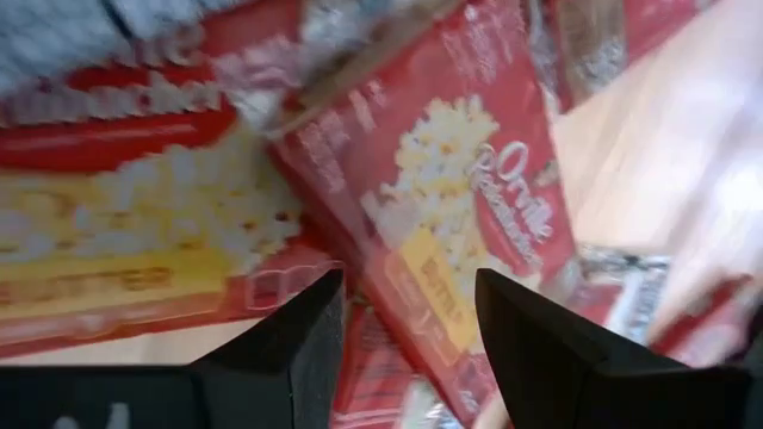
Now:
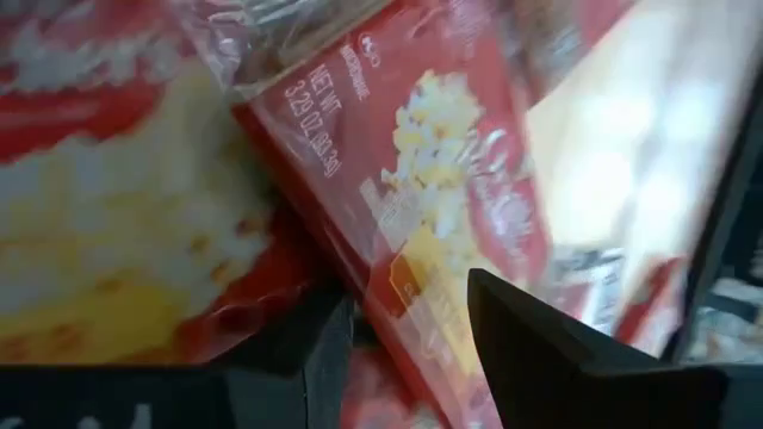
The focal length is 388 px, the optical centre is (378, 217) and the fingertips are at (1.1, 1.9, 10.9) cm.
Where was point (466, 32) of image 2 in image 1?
[485, 61]
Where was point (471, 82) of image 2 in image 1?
[486, 103]
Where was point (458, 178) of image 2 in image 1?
[464, 187]
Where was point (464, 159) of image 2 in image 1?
[473, 170]
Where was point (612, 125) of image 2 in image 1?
[675, 127]
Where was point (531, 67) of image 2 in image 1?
[567, 76]
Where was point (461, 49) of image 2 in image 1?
[478, 76]
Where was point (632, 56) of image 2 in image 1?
[711, 54]
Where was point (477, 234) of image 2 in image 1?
[483, 235]
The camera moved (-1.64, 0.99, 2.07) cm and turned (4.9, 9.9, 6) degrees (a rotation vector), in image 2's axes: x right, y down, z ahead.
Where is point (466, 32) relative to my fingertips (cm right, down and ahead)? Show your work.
Match in image 1: (485, 61)
Lens distortion: small
Corrected for the turn = (485, 61) rotated by (-4.9, -9.9, -6) degrees = (399, 96)
Shift in x = 399 - 466 = -67 px
Pixels from centre = 399 - 378 = 21 px
Depth = (focal length · move right - pixels from centre · move ahead) / shift = (388 · (-1.64) - 21 · 2.07) / (-67) = (-636.32 - 43.47) / (-67) = -679.79 / (-67) = 10.1 cm
Right of the camera = (x - centre x) · depth / focal length = (466 - 378) · 10.1 / 388 = 2.3 cm
Down from the camera = (y - centre y) · depth / focal length = (32 - 217) · 10.1 / 388 = -4.8 cm
Offset = (right, down, depth) - fingertips = (2.3, -4.8, 10.1) - (1.1, 1.9, 10.9) = (1.2, -6.7, -0.8) cm
Between the fingers? no
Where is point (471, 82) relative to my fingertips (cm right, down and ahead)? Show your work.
Match in image 1: (486, 103)
Lens distortion: small
Corrected for the turn = (486, 103) rotated by (-4.9, -9.9, -6) degrees = (405, 134)
Shift in x = 405 - 471 = -66 px
Pixels from centre = 405 - 378 = 27 px
Depth = (focal length · move right - pixels from centre · move ahead) / shift = (388 · (-1.64) - 27 · 2.07) / (-66) = (-636.32 - 55.89) / (-66) = -692.21 / (-66) = 10.5 cm
Right of the camera = (x - centre x) · depth / focal length = (471 - 378) · 10.5 / 388 = 2.5 cm
Down from the camera = (y - centre y) · depth / focal length = (82 - 217) · 10.5 / 388 = -3.7 cm
Offset = (right, down, depth) - fingertips = (2.5, -3.7, 10.5) - (1.1, 1.9, 10.9) = (1.4, -5.6, -0.4) cm
Between the fingers? no
